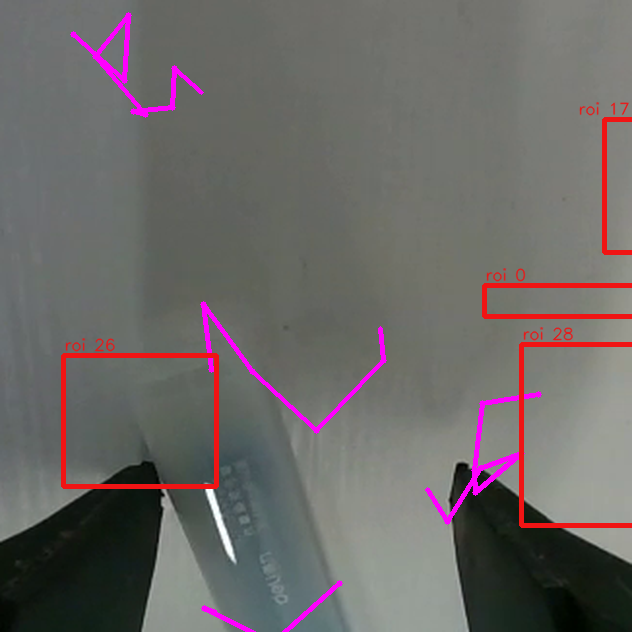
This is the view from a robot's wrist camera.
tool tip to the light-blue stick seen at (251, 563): 2.0 cm
